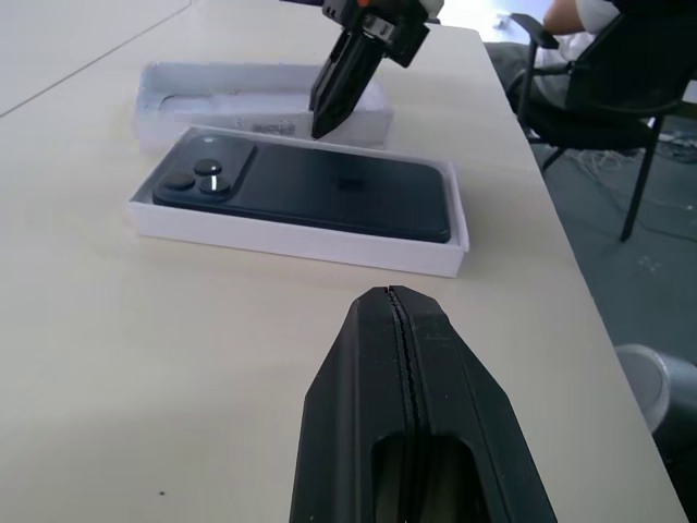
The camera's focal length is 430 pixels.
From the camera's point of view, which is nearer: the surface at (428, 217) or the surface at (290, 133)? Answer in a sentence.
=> Measured from the camera, the closer of the surface at (428, 217) and the surface at (290, 133) is the surface at (428, 217).
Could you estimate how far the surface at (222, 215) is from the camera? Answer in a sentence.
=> The image puts the surface at (222, 215) at a depth of 8.2 inches.
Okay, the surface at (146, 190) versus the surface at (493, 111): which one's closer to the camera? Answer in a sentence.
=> Measured from the camera, the closer of the surface at (146, 190) and the surface at (493, 111) is the surface at (146, 190).
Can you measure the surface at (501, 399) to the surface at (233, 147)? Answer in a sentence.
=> A string stretched from the surface at (501, 399) to the surface at (233, 147) would measure 8.7 inches.
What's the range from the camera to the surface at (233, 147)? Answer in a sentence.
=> The camera's distance to the surface at (233, 147) comes out to 9.7 inches.
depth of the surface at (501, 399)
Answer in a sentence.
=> The surface at (501, 399) has a depth from the camera of 2.5 inches.
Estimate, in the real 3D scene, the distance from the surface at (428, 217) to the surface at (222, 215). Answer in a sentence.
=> Going straight from the surface at (428, 217) to the surface at (222, 215) covers 4.0 inches.
